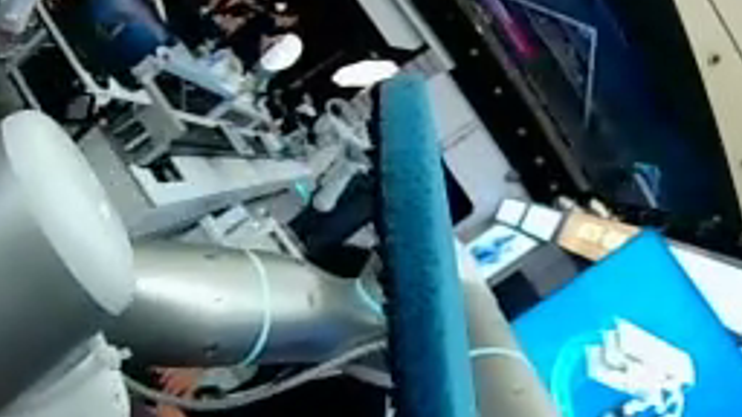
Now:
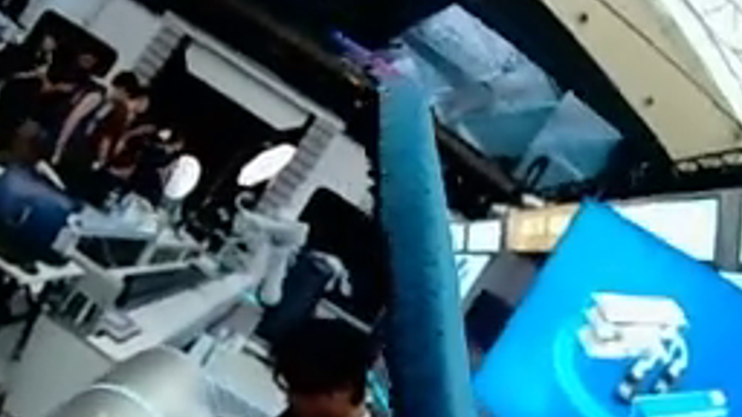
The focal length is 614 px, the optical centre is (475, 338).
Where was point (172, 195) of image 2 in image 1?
[265, 65]
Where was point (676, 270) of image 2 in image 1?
[704, 330]
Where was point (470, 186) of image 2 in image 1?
[549, 170]
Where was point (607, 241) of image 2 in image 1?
[652, 275]
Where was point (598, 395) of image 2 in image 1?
[582, 415]
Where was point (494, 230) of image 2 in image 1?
[552, 220]
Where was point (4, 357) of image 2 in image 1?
hidden
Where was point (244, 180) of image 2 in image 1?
[339, 80]
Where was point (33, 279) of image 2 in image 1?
[101, 92]
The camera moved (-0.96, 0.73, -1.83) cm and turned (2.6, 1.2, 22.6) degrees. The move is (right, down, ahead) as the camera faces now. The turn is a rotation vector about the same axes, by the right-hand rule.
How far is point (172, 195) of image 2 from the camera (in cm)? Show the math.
Match in image 1: (265, 65)
Lens distortion: too large to triangulate
Depth ≈ 561.6 cm
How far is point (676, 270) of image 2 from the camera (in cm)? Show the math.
Match in image 1: (704, 330)
Lens distortion: too large to triangulate
Depth ≈ 159.5 cm
